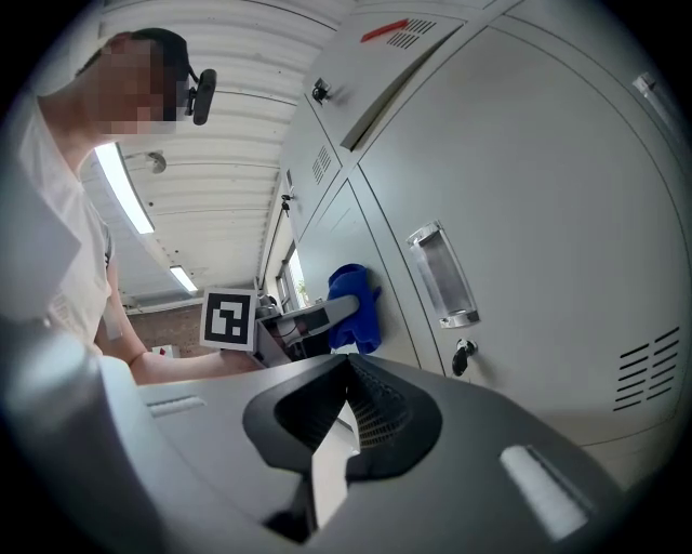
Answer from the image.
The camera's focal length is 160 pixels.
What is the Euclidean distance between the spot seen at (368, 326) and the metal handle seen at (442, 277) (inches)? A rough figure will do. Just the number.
4

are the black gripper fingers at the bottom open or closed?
they look closed, with their tips touching.

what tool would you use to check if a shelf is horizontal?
a spirit level

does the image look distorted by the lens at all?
yes, it has a strong fisheye curve with dark corners.

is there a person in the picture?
yes, there's someone in a white shirt on the left.

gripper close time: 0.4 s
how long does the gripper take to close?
0.4 s

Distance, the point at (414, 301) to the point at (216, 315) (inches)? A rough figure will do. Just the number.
9

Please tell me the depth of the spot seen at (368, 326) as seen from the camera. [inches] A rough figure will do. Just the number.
8

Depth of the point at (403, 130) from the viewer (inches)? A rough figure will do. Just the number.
6

